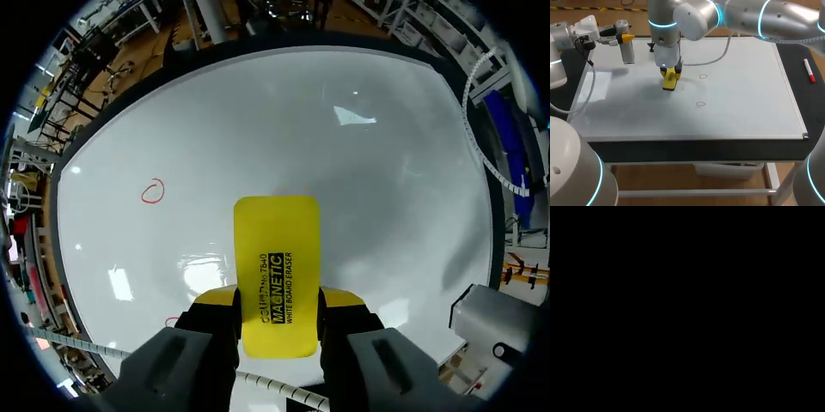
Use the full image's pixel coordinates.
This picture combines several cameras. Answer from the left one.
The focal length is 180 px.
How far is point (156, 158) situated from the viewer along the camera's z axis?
16.5cm

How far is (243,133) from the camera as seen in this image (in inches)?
6.44

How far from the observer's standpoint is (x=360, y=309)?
0.069 m

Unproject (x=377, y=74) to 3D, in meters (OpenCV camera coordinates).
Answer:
(0.133, -0.184, 0.166)

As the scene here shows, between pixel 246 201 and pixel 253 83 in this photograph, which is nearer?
pixel 246 201

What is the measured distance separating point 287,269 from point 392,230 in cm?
12.7

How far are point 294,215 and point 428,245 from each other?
17.6cm

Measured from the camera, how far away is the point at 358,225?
15.7 centimetres

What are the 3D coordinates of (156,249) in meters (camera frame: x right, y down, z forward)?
(-0.131, 0.042, 0.159)

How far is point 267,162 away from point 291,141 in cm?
3.1

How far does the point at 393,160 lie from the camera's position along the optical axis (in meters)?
0.159

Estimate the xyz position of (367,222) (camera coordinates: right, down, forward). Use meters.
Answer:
(0.083, 0.012, 0.157)

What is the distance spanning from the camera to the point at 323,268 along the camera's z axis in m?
0.155

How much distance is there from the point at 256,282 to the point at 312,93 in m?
0.186

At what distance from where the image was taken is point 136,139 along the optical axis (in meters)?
0.167

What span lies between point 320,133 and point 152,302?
26.8 cm

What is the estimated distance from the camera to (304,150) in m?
0.161

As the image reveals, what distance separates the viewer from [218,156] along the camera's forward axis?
0.534 feet

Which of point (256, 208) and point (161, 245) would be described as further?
point (161, 245)

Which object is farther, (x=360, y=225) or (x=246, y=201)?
(x=360, y=225)

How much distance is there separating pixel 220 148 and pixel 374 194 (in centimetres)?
15.6
